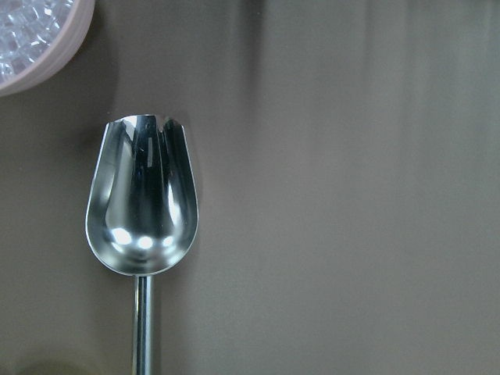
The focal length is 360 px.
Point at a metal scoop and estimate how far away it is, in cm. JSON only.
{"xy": [141, 220], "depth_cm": 32.2}
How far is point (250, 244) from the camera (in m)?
0.365
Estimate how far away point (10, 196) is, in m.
0.346
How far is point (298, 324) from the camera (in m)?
0.375
